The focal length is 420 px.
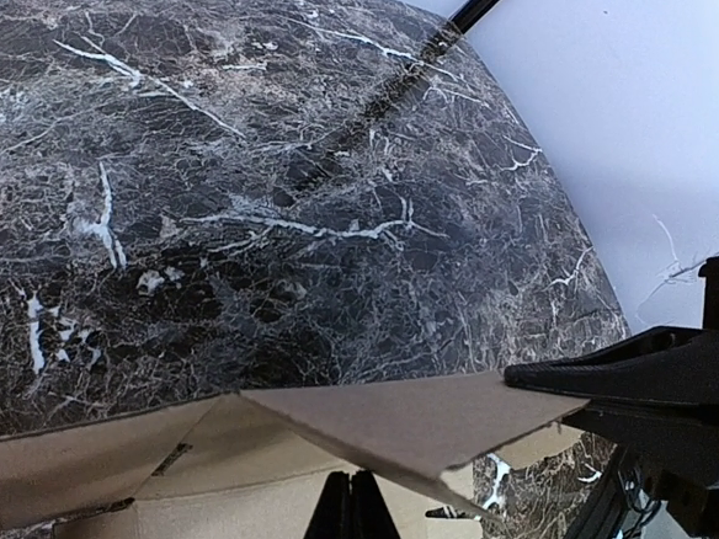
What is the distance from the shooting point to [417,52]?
513 mm

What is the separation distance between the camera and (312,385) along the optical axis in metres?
0.24

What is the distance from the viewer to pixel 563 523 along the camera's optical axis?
317 mm

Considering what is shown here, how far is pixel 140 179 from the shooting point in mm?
229

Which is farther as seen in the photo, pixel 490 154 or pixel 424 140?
pixel 490 154

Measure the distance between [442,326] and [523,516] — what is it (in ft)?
0.59

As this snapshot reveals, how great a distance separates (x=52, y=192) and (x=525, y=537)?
42.2 centimetres

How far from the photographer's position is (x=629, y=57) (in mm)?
529

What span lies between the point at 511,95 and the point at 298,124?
51.5 centimetres

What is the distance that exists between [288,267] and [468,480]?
20.1cm

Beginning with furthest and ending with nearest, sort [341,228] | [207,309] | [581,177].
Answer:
[581,177]
[341,228]
[207,309]

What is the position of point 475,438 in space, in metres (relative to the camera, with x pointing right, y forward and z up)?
(0.024, 0.079, -0.034)

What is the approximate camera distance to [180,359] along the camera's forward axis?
205 mm

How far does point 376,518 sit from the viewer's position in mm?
70

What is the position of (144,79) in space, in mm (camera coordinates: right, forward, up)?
(-154, 256, 137)

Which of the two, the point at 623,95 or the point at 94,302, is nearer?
the point at 94,302

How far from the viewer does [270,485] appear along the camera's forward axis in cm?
18.6

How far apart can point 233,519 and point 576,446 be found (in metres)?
0.35

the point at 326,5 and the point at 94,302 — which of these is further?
the point at 326,5

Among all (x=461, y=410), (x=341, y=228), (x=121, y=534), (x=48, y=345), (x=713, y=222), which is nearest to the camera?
(x=461, y=410)

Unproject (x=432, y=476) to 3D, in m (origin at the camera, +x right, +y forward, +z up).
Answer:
(0.012, 0.061, -0.033)

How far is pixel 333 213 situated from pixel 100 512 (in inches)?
9.55

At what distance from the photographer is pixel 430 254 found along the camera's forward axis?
13.85 inches
